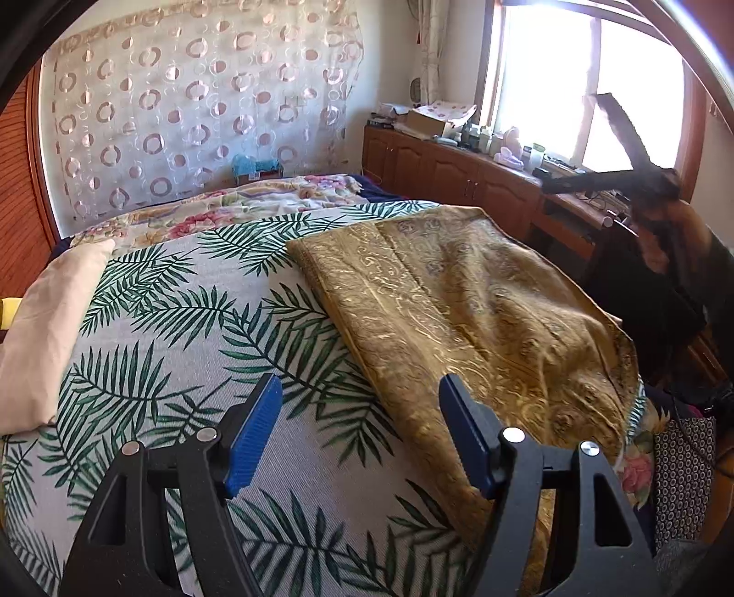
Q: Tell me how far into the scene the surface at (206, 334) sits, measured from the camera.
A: The surface at (206, 334) sits about 0.204 metres away.
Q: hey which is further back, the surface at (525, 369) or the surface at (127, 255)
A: I'd go with the surface at (127, 255).
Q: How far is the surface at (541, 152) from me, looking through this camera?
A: Around 1.169 metres.
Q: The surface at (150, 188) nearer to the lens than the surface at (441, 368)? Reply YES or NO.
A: NO
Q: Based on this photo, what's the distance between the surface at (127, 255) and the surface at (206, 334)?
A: My estimate is 0.218 metres.
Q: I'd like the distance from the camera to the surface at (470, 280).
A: Roughly 0.260 metres from the viewpoint.
